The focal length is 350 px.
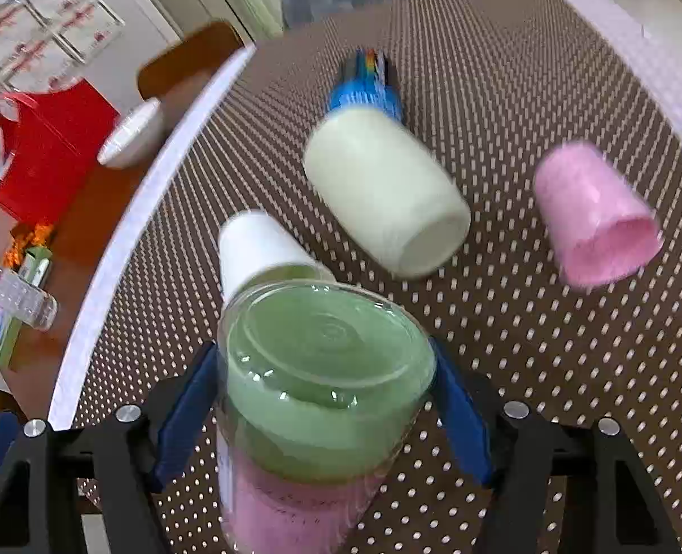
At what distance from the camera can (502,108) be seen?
0.868 ft

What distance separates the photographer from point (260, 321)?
10.2cm

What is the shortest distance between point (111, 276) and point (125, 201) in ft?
0.53

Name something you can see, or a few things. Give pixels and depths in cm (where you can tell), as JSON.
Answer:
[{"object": "dotted tablecloth", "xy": [574, 413], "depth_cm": 14.7}, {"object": "pink cup", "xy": [597, 221], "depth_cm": 14.0}, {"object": "clear glass cup", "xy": [314, 413]}]

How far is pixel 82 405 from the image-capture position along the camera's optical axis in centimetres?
29.7

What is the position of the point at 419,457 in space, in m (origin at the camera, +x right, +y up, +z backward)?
(0.044, -0.101, -0.173)

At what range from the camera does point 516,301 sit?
0.628 ft

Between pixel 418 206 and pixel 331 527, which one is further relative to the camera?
pixel 418 206

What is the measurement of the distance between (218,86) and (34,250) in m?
0.58

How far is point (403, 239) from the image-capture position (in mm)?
193

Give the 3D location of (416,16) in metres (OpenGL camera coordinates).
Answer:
(0.123, 0.392, -0.414)

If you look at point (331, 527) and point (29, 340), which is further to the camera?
point (29, 340)

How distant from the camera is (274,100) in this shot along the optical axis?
429 mm

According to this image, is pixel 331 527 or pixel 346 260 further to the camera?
pixel 346 260

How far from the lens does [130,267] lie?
37.4cm

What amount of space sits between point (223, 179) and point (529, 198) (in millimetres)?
320

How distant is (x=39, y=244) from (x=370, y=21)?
849 millimetres

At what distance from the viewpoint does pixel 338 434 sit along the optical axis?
84mm
